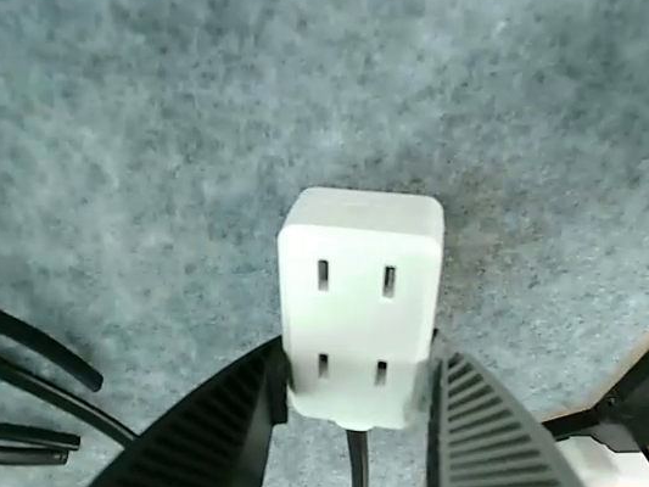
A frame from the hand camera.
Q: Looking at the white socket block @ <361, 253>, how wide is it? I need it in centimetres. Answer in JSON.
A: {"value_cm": 3.1}
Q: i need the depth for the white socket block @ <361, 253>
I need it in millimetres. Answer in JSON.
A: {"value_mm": 103}
